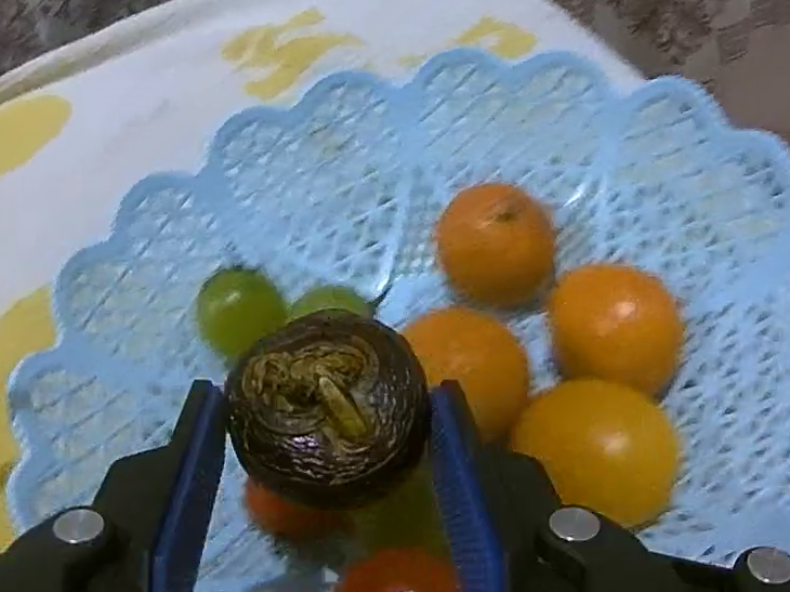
Estimate the wrinkled dark passion fruit located at (330, 402)'s real width, not how big it looks in the image. Write numbers in words.
=> Four centimetres.
Checking: how far is the wrinkled dark passion fruit located at (330, 402) from my camera right now? Write numbers in words.
=> Eleven centimetres.
For the log: distance between the wrinkled dark passion fruit located at (330, 402) and the green fruit located at (240, 303)? Write numbers in words.
=> Nine centimetres.
Give me the depth of the green fruit located at (240, 303). Write numbers in words.
=> Twenty centimetres.
